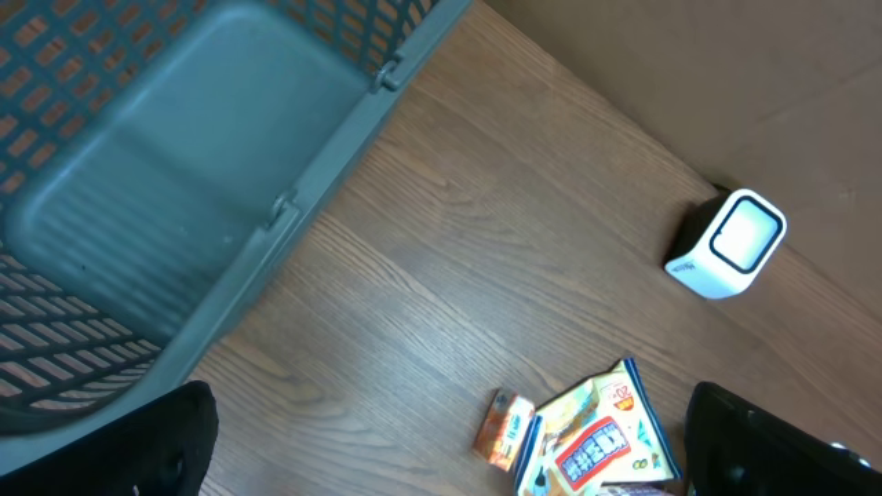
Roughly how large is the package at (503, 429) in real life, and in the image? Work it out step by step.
Actual size ≈ 7.2 cm
Edge pixels: (490, 462), (518, 396)
Size in pixels = √((518 - 490)² + (462 - 396)²) = 72 px
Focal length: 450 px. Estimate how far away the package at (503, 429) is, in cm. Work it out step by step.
Depth = focal length × actual size / size in pixels = 450 × 7.2 / 72 = 45.0 cm
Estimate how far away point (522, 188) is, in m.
0.581
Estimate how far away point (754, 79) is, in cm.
50.8
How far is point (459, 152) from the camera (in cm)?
56.9
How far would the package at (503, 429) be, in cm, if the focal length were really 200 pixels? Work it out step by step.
Depth = focal length × actual size / size in pixels = 200 × 7.2 / 72 = 20.0 cm
